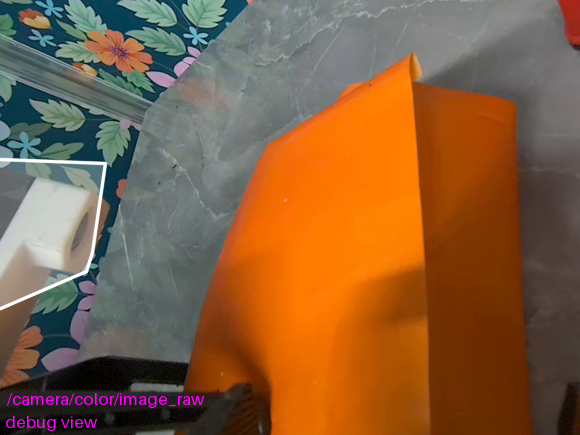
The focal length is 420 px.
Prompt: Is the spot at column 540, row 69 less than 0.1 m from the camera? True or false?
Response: False.

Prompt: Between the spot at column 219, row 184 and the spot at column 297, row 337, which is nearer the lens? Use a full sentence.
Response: Between the spot at column 297, row 337 and the spot at column 219, row 184, the one more in the foreground is the spot at column 297, row 337.

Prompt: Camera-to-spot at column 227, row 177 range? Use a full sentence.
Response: The depth of the spot at column 227, row 177 is 0.436 m.

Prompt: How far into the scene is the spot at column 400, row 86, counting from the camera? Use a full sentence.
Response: Along the camera's viewing axis, the spot at column 400, row 86 is 0.143 m out.

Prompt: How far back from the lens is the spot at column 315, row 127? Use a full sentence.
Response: The spot at column 315, row 127 lies at roughly 0.183 m from the camera.

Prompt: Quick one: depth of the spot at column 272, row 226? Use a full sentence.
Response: Looking through the camera, the spot at column 272, row 226 is about 0.188 m away.

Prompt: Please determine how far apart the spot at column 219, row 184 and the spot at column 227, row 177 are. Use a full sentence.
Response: From the spot at column 219, row 184 to the spot at column 227, row 177 it is 0.015 m.

